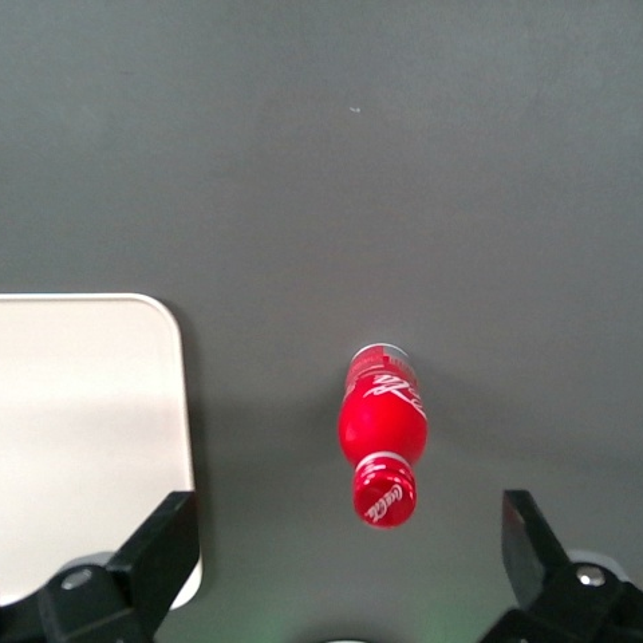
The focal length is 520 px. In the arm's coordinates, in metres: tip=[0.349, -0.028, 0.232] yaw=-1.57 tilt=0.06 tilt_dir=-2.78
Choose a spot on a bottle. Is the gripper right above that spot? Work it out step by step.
Bottle: at (381, 421)
Where the gripper would land: (359, 334)
Gap right in the image ≈ 0.013 m
Gap up in the image ≈ -0.018 m
Image right, in the arm's axes = (cos(yaw), sin(yaw)) = (cos(-1.57), sin(-1.57)) = (0.001, -1.000)
Image up, in the arm's axes = (-sin(yaw), cos(yaw)) = (1.000, 0.001)
Move = gap right × image right + gap up × image up = 0.013 × (0.001, -1.000) + (-0.018) × (1.000, 0.001) = (-0.018, -0.013) m
New position = tip + move = (0.349, -0.028) + (-0.018, -0.013) = (0.331, -0.041) m
Length of the move = √((-0.018)² + (-0.013)²) = 0.022 m
Lined up (within 0.02 m)? 0.022 ≥ 0.02, so no
